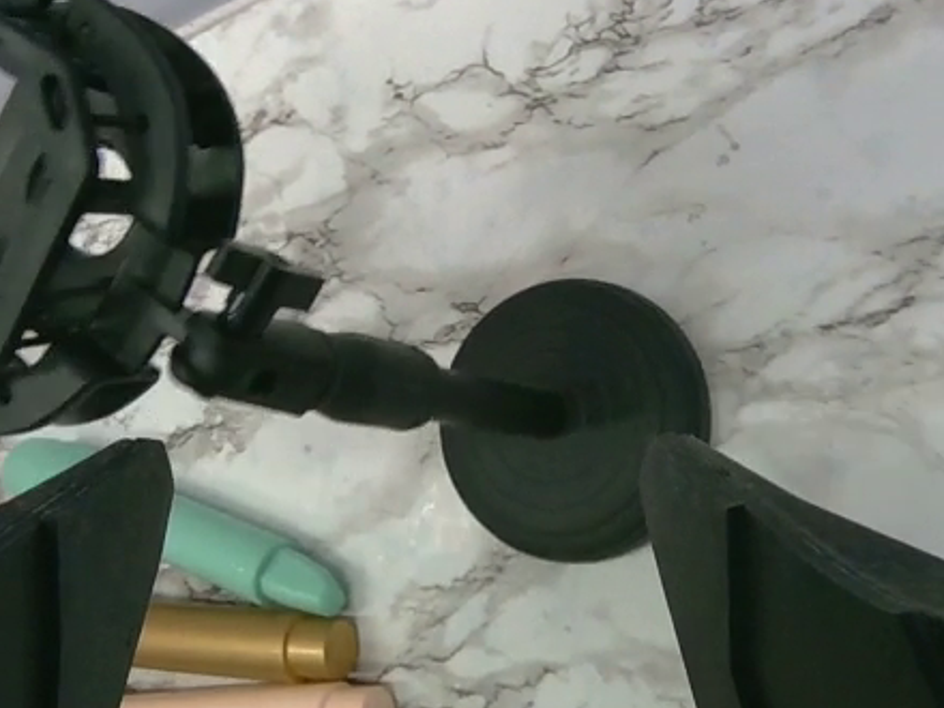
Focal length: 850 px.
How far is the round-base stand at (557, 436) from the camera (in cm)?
33.4
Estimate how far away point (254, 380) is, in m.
0.186
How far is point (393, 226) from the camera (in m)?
0.397
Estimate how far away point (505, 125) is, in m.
0.369
